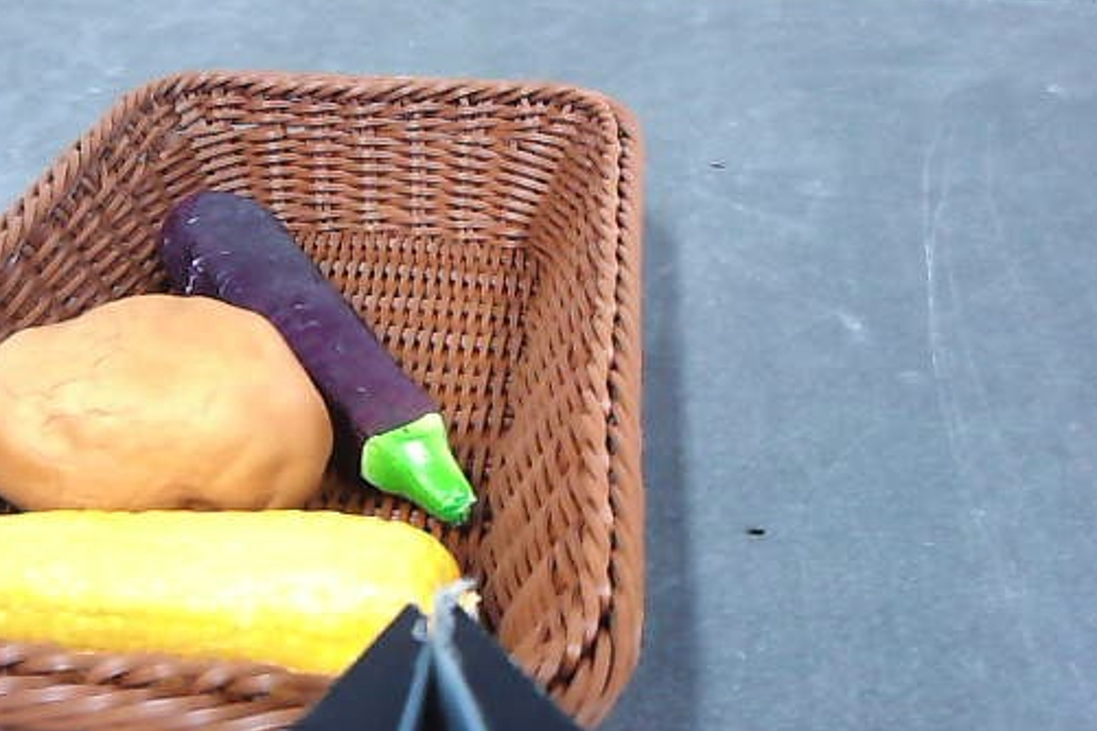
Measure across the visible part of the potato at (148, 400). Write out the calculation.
Actual span ≈ 5.6 cm
Edges: (148, 296), (148, 508)
Span in the image = 508 - 296 = 212 px
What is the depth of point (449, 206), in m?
0.390
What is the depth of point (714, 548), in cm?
28.3
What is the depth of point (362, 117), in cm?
37.9
